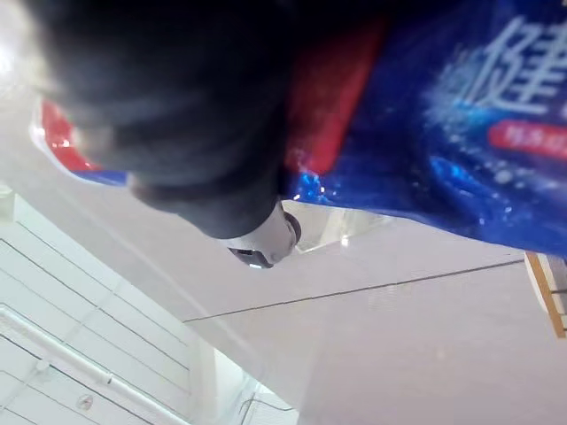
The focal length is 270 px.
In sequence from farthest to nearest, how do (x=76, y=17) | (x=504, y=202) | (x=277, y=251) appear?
(x=277, y=251) > (x=504, y=202) > (x=76, y=17)

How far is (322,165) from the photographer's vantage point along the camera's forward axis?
0.244 ft

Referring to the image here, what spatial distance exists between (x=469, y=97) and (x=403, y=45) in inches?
0.71

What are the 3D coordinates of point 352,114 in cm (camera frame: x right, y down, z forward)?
(1.8, -2.5, 6.3)

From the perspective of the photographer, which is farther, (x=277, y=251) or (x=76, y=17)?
(x=277, y=251)

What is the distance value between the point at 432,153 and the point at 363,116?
0.060 ft

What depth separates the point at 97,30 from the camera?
0.040m

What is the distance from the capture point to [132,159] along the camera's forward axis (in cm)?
5.9

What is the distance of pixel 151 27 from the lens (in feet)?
0.137

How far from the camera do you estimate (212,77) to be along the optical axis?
4.8cm

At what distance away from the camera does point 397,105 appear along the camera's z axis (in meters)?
0.060

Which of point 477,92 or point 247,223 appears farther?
point 247,223

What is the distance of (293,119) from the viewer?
67 millimetres

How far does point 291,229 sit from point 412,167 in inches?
2.08

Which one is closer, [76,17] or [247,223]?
[76,17]

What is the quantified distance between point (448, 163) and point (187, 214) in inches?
2.63

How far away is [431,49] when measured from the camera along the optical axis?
5.4cm

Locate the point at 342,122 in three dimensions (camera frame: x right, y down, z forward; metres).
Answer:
(0.016, -0.024, 0.064)

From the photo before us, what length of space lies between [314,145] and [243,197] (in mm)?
23

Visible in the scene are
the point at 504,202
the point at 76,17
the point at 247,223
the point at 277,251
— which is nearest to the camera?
the point at 76,17

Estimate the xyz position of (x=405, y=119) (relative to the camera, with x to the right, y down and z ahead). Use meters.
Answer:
(0.029, -0.023, 0.061)

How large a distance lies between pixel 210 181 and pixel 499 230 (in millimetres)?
67

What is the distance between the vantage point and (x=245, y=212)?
0.076 m
